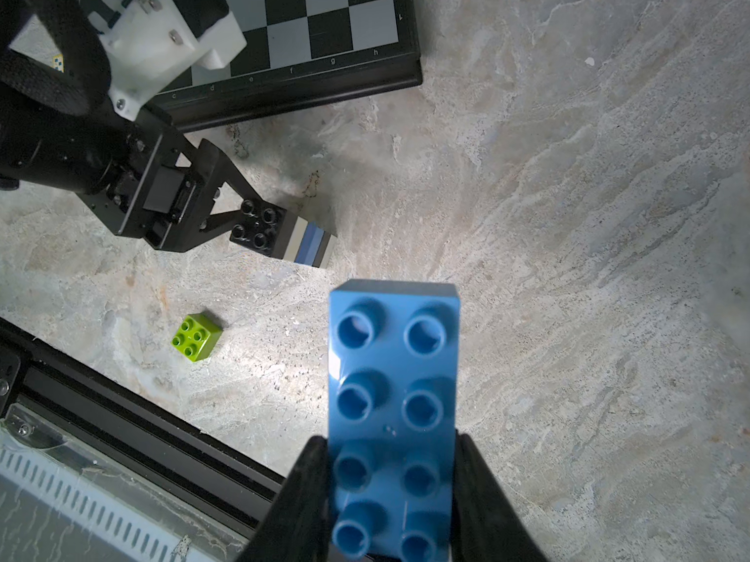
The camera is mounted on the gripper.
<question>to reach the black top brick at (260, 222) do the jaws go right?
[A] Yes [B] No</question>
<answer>B</answer>
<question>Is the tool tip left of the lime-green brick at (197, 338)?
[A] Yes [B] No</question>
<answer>B</answer>
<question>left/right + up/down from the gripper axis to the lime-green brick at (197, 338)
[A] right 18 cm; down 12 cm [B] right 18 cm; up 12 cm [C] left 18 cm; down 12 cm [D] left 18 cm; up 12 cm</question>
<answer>C</answer>
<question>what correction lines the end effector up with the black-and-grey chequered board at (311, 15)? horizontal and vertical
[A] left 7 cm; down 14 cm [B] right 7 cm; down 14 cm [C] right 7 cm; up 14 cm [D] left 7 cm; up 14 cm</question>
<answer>D</answer>
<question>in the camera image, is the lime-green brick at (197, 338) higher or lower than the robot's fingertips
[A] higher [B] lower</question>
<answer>A</answer>
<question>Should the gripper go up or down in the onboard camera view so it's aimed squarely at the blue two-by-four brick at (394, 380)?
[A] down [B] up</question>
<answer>B</answer>
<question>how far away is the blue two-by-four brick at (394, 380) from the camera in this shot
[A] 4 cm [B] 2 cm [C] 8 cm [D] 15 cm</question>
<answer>C</answer>
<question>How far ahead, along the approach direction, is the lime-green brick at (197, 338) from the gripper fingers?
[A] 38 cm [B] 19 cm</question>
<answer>B</answer>
